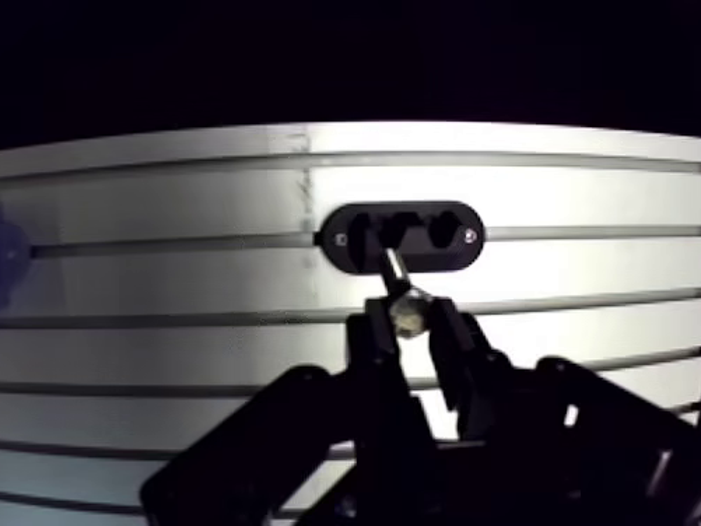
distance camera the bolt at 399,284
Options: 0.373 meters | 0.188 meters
0.188 meters
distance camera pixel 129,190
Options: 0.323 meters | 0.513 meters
0.323 meters
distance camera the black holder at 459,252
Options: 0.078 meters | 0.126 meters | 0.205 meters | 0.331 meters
0.331 meters
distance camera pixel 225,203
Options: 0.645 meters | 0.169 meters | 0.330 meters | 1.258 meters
0.330 meters
